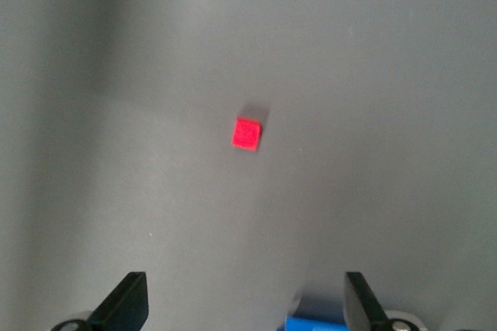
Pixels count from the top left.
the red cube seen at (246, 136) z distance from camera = 20 inches.
